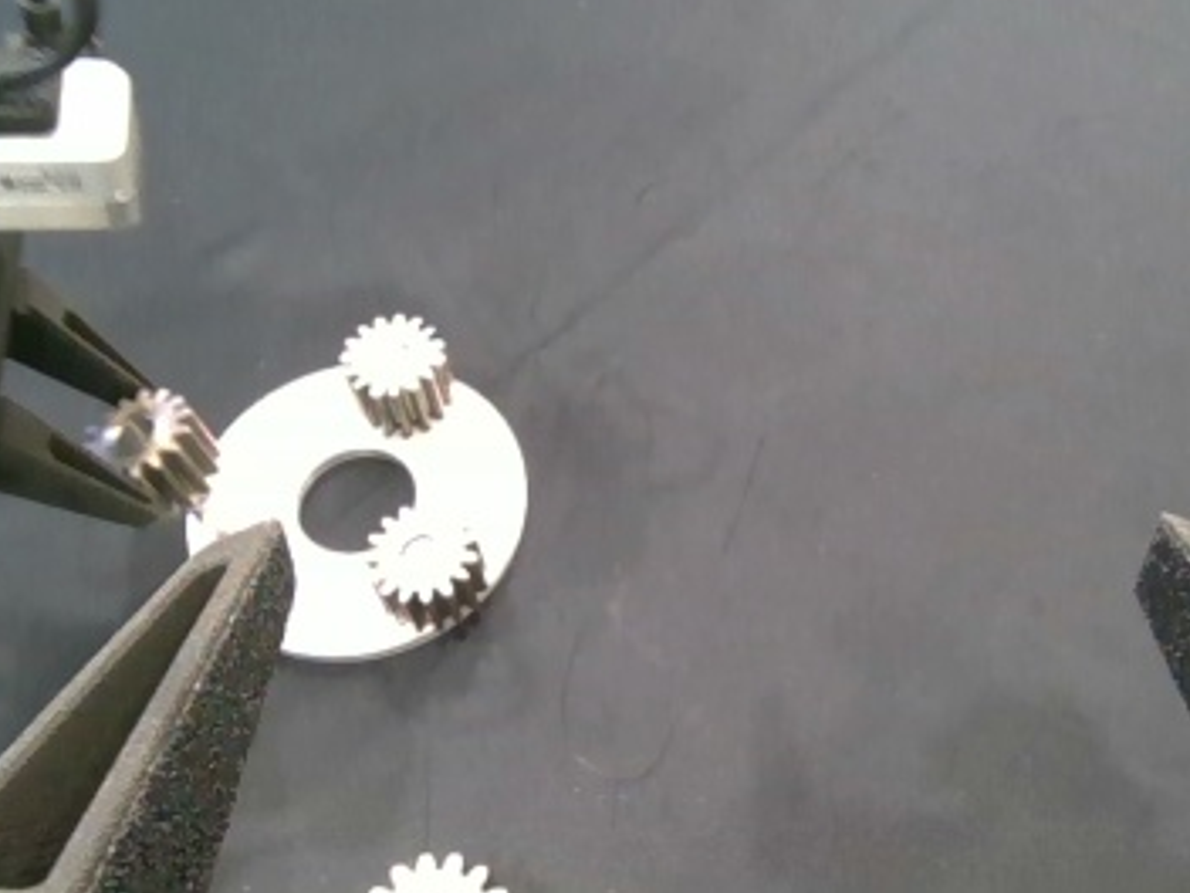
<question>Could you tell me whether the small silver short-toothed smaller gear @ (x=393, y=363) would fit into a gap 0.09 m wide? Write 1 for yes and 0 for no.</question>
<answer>1</answer>
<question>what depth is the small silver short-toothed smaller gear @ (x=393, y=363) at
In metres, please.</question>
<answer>Approx. 0.447 m</answer>
